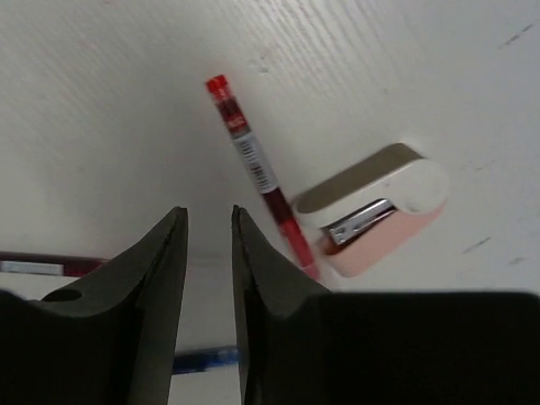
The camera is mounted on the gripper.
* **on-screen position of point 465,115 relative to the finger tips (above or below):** Above
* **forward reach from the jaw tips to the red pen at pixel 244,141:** 6 centimeters
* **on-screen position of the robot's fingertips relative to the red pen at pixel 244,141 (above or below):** Below
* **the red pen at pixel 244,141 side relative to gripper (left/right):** Right
